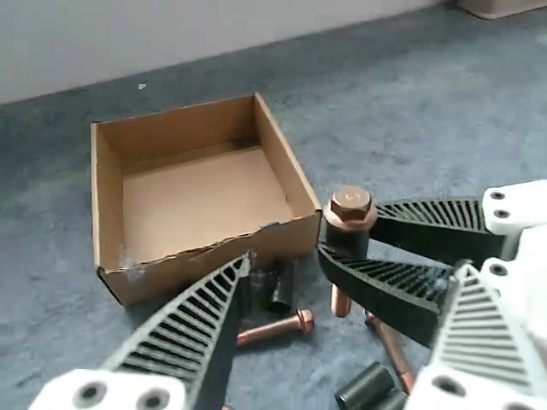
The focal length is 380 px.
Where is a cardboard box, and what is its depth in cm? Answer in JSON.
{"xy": [200, 184], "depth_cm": 34.9}
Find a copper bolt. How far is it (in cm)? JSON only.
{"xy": [301, 320], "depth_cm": 26.1}
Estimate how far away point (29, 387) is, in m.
0.245
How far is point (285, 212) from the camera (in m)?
0.327
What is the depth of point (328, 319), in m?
0.269
